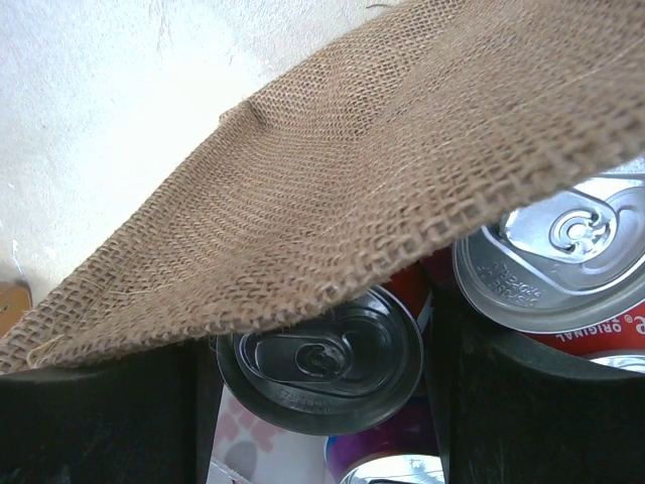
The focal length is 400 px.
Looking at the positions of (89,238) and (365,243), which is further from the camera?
(89,238)

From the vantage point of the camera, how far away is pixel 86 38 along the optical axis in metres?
0.178

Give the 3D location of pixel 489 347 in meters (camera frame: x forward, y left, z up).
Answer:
(0.086, -0.035, -0.022)

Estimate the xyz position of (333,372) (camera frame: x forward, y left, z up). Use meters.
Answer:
(0.106, -0.001, -0.034)

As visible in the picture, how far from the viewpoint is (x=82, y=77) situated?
0.612ft

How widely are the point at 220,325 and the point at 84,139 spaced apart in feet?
0.606

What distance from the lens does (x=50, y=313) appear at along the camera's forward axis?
0.086 meters

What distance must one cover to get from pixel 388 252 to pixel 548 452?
43mm

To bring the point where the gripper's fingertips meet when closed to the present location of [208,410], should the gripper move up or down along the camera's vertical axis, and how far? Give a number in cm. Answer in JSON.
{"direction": "down", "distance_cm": 3.3}

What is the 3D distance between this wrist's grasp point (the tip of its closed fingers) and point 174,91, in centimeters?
12.1

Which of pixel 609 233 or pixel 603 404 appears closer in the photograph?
pixel 603 404

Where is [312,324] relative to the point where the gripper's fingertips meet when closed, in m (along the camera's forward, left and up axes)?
(-0.049, 0.003, -0.004)

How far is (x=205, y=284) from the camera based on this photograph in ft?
0.282

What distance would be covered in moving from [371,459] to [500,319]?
0.233 feet

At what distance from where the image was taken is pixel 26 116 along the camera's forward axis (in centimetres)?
19.8

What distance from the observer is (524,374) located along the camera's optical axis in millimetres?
69

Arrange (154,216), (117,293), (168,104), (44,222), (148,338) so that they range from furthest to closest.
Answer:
(44,222)
(168,104)
(154,216)
(117,293)
(148,338)

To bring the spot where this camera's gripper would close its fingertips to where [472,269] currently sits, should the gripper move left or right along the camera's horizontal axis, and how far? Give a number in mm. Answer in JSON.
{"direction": "right", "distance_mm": 34}

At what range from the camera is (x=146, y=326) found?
0.075m

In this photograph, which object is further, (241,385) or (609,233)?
(241,385)

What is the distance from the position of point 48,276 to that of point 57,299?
20.1cm

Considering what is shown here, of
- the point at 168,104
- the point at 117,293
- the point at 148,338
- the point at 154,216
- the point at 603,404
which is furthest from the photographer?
the point at 168,104

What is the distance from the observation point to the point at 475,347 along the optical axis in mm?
92

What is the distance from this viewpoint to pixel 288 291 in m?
0.068

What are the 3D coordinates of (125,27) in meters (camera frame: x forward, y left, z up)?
(0.175, 0.091, 0.098)

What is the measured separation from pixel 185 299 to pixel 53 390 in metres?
0.031

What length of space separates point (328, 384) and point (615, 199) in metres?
0.081
